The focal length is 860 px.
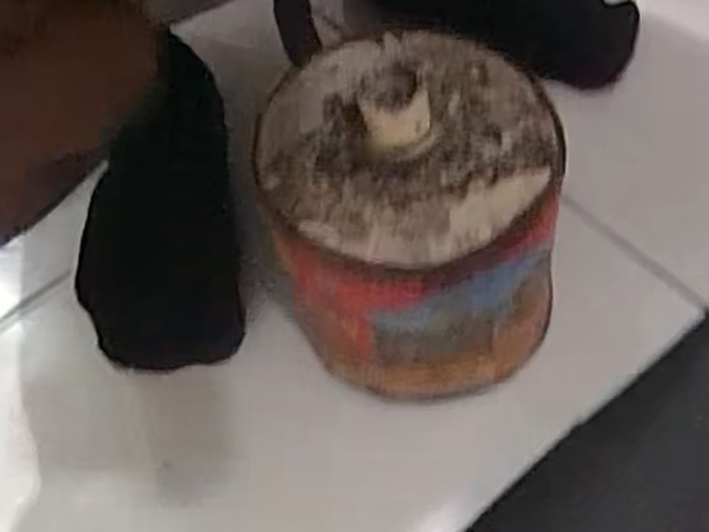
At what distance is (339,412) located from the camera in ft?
1.601

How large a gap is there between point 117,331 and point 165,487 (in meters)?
0.106

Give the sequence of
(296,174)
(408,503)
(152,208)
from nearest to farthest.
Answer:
1. (296,174)
2. (408,503)
3. (152,208)

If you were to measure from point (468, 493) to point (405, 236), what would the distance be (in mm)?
165

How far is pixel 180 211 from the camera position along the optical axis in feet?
1.835

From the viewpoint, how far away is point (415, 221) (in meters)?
0.369

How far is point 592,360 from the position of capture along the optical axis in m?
0.487

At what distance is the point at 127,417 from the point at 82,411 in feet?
0.089

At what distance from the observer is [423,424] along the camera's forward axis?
479mm

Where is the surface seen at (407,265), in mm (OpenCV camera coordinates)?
(22, 0, 365)

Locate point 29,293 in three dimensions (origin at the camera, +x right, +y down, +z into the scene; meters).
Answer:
(-0.207, 0.017, 0.555)

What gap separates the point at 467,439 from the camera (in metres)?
0.472

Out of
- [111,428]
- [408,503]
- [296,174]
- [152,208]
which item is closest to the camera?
[296,174]

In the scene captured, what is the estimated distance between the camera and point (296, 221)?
381 mm

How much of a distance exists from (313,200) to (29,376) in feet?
0.802

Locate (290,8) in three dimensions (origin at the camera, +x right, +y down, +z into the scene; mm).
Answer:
(-35, -141, 469)

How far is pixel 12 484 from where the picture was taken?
484 millimetres

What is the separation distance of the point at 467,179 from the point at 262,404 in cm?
19.8

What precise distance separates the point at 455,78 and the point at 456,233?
9.3 cm

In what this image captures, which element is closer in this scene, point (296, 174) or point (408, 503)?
point (296, 174)

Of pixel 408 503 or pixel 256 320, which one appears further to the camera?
pixel 256 320

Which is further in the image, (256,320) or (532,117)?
(256,320)

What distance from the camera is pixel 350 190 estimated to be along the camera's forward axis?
0.386 meters
